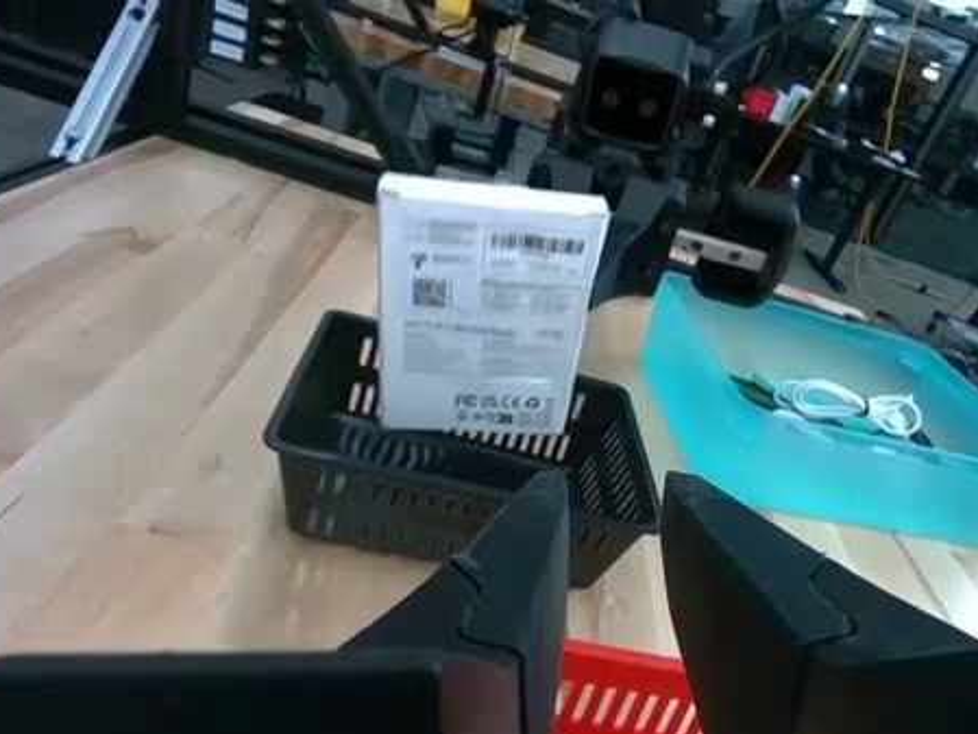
**Which one's closer to the fingers, the white card reader box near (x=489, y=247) or the teal bin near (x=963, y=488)?**
The white card reader box.

